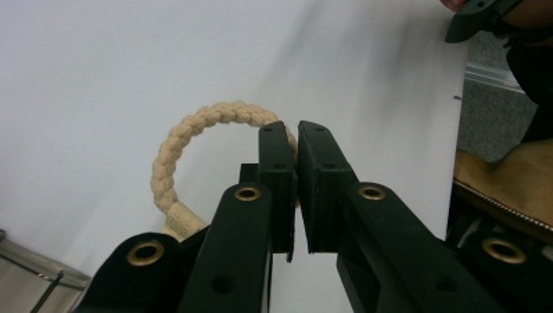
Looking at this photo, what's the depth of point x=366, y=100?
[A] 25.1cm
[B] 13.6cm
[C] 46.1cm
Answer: [A] 25.1cm
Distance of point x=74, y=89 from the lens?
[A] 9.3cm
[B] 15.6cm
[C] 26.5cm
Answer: [C] 26.5cm
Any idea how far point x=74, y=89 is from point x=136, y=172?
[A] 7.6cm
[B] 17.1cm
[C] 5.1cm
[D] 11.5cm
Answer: [D] 11.5cm
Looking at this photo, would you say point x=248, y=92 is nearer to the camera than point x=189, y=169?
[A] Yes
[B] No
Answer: [B] No
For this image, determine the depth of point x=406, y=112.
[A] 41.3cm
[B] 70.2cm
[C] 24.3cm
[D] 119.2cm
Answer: [C] 24.3cm
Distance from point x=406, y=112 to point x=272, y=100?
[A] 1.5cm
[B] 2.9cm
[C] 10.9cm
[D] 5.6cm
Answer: [C] 10.9cm
